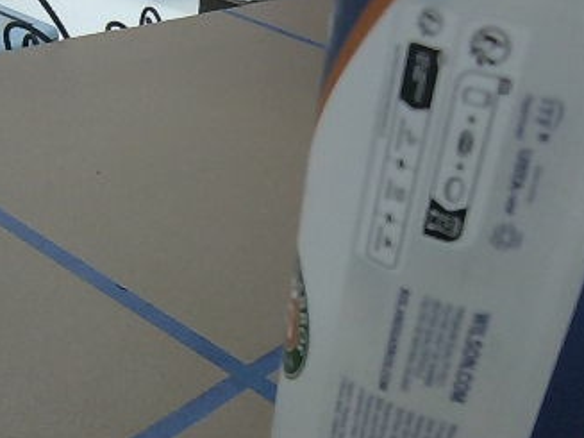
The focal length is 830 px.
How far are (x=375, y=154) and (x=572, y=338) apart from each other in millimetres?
46

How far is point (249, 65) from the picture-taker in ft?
2.269

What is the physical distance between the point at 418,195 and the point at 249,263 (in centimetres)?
28.8

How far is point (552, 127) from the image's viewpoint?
0.126 meters

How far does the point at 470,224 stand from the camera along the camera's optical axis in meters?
0.136

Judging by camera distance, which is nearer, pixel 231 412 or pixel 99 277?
pixel 231 412

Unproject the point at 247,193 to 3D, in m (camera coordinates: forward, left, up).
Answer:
(0.489, 0.026, 0.015)

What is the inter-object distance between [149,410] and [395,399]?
7.31 inches

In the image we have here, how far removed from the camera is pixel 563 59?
0.399ft

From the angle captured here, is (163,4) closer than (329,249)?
No

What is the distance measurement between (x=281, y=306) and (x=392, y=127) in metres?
0.261

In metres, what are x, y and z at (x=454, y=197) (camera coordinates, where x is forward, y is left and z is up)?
(0.135, -0.026, 0.003)

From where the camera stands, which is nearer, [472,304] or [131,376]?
[472,304]

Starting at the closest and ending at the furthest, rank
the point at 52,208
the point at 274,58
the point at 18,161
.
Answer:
the point at 52,208
the point at 18,161
the point at 274,58

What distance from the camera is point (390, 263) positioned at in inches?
5.73

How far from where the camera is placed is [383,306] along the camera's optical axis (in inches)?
5.87

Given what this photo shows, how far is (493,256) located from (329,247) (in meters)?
0.032

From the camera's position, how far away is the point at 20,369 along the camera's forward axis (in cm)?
33.1

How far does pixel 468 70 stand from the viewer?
0.414 ft

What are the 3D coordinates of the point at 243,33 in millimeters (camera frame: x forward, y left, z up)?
(771, 45, 172)

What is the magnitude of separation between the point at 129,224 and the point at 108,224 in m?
0.011

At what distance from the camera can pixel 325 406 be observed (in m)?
0.167

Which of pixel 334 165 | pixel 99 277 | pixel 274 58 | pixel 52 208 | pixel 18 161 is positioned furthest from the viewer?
pixel 274 58
